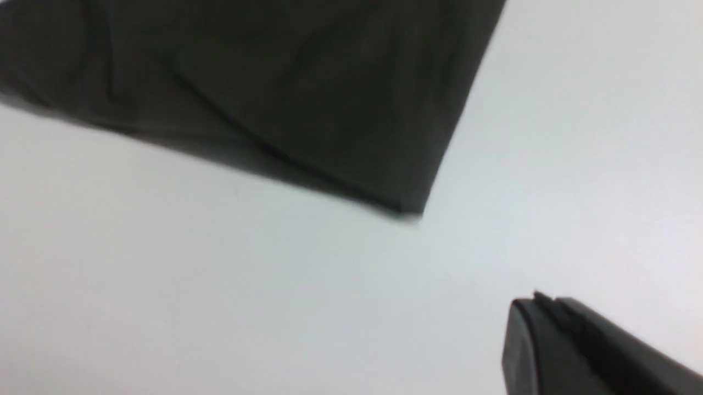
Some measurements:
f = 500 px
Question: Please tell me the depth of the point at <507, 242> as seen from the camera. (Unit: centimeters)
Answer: The depth of the point at <507, 242> is 33.5 centimeters.

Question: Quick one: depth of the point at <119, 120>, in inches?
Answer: The camera is separated from the point at <119, 120> by 15.2 inches.

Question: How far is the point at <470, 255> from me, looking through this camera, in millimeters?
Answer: From the viewpoint of this photo, the point at <470, 255> is 337 millimeters away.

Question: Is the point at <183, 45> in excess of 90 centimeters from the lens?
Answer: Nope

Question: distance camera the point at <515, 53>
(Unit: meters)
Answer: The point at <515, 53> lies at roughly 0.363 meters from the camera.

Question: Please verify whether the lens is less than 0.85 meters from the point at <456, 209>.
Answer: Yep

